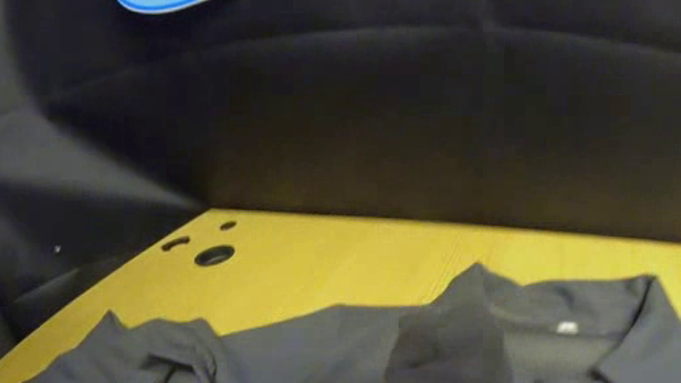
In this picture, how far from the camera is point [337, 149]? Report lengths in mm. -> 486 mm.
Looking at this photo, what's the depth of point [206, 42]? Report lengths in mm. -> 444 mm.
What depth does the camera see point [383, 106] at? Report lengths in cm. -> 43 cm.
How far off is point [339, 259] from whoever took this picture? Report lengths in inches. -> 18 in.
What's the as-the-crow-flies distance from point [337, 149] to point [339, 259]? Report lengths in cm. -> 14 cm.
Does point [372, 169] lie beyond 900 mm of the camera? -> Nope.
